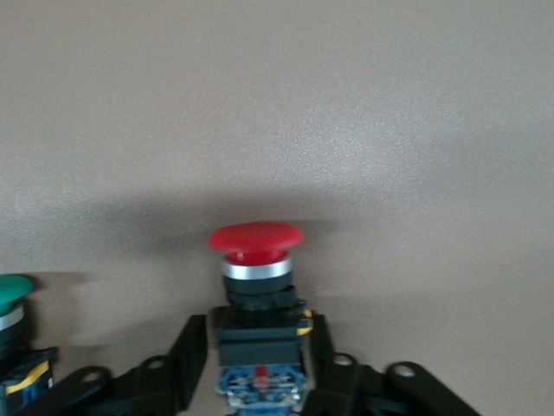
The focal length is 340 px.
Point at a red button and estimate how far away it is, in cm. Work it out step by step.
Pixel: (251, 243)
Endpoints: (212, 248), (302, 238)
Size in pixels = sqrt((302 - 212)^2 + (248 - 238)^2) = 91 px
Real size ≈ 3.8 cm
Distance = focal length * real size / size in pixels = 340 * 3.8 / 91 = 14.2 cm
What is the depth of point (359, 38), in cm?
15.4
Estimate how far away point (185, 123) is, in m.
0.157
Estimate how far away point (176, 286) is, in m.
0.162
